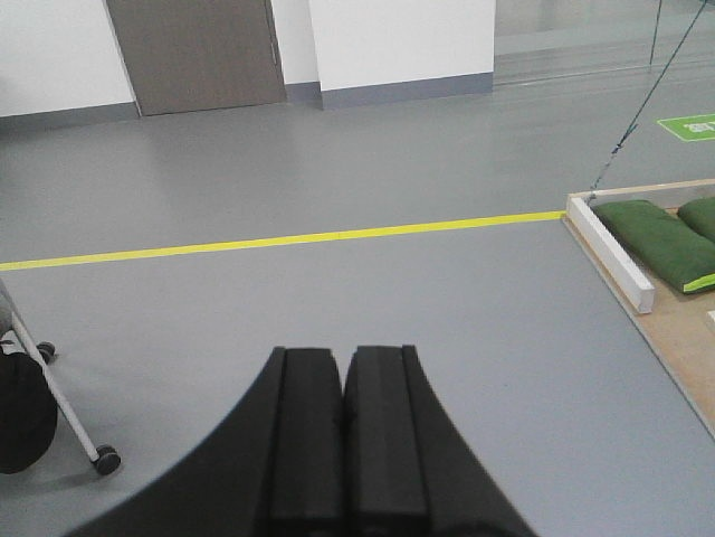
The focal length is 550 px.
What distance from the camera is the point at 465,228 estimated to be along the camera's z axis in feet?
6.150

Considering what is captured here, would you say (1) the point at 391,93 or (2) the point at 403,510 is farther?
(1) the point at 391,93

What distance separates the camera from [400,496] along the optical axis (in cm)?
8.4

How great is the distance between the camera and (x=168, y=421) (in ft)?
4.276

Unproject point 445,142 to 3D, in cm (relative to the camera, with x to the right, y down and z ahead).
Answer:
(46.9, -46.6, 254.6)

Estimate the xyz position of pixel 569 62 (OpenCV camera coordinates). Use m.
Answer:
(1.264, -1.017, 3.113)

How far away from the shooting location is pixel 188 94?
3.390m

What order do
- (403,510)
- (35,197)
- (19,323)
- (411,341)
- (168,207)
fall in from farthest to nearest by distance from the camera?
(35,197) → (168,207) → (411,341) → (19,323) → (403,510)

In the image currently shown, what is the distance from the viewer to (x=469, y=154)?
94.02 inches

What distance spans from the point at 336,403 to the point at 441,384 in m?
1.238

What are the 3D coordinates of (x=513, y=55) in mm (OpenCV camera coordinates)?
(946, -1049, 3094)

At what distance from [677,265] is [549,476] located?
2.311 feet

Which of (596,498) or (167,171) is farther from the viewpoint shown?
(167,171)

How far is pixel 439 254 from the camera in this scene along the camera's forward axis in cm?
176.3

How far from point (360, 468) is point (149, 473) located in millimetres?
1253

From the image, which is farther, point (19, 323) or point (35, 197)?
point (35, 197)

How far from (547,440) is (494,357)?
0.255m

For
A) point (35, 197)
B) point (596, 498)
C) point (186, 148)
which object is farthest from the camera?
point (186, 148)

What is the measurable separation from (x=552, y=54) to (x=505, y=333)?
7.363 feet

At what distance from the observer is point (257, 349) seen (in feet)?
4.843

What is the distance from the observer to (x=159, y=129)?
322.1 centimetres

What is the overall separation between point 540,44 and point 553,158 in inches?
44.38

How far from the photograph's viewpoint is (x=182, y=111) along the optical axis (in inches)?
135.66
